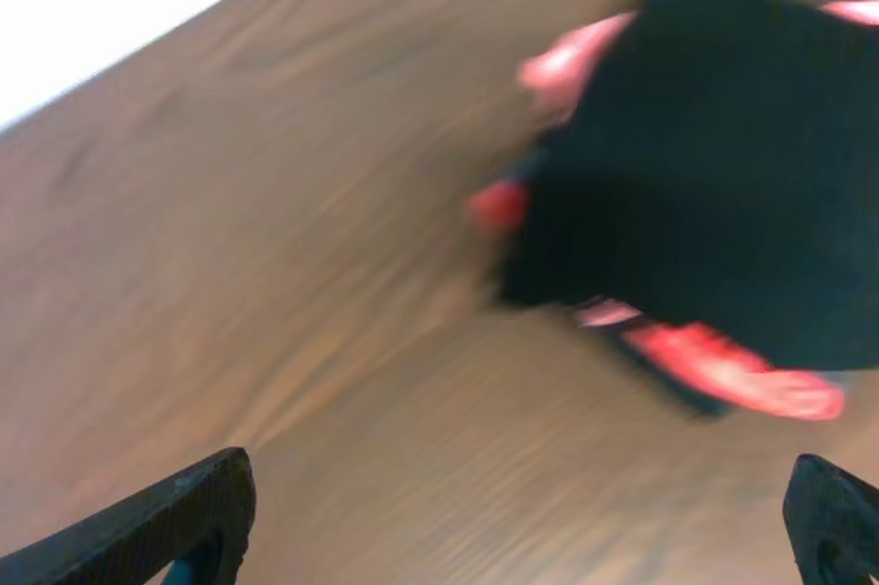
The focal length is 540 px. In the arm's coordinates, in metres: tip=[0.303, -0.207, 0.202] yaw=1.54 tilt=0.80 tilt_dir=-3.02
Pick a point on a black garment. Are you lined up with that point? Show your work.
Black garment: pixel (726, 214)
Going straight down, the gripper lands at: (578, 498)
Gap right in the picture ≈ 0.089 m
Gap up in the picture ≈ 0.151 m
Picture right, in the arm's axes = (cos(yaw), sin(yaw)) = (cos(1.54), sin(1.54)) = (0.031, 1.000)
Picture up, in the arm's axes = (-sin(yaw), cos(yaw)) = (-1.000, 0.031)
Move = gap right · picture right + gap up · picture up = 0.089 · (0.031, 1.000) + 0.151 · (-1.000, 0.031) = (-0.148, 0.094) m
New position = tip + move = (0.303, -0.207) + (-0.148, 0.094) = (0.155, -0.113) m
Length of the move = √((-0.148)² + 0.094²) = 0.175 m
Lined up (within 0.02 m)? 0.175 ≥ 0.02, so no
